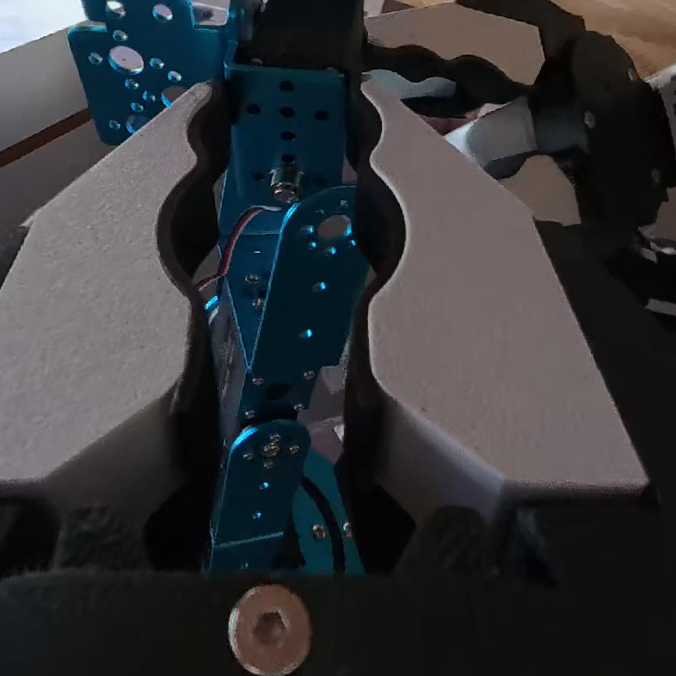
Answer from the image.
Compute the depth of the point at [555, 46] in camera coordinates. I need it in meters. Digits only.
0.238

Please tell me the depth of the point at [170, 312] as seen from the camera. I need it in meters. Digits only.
0.082

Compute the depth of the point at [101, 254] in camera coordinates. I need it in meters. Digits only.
0.088

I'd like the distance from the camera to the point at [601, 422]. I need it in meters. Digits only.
0.075

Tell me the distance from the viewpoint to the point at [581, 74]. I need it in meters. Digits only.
0.241

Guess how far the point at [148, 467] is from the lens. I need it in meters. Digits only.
0.075

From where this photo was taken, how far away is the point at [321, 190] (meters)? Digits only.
0.149

